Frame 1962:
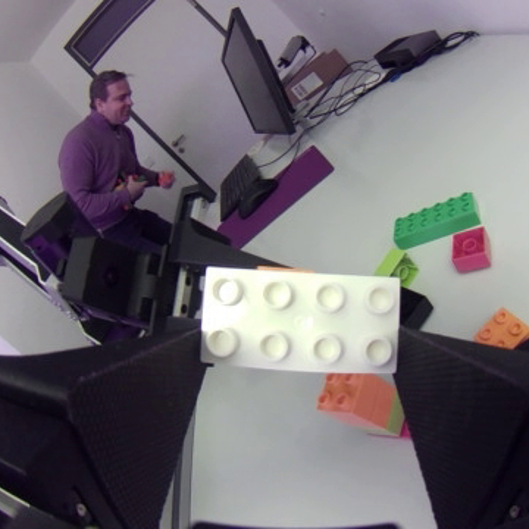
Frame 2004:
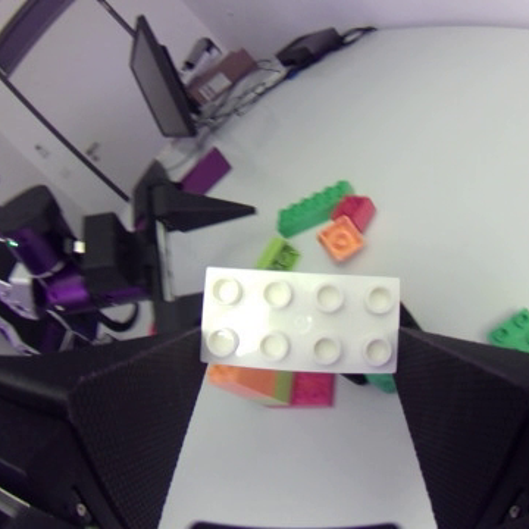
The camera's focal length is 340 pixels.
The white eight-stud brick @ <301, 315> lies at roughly 11.3 cm from the camera.
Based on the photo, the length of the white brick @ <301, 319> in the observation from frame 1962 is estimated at 7.0 cm.
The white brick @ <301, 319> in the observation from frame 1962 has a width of 3.5 cm.
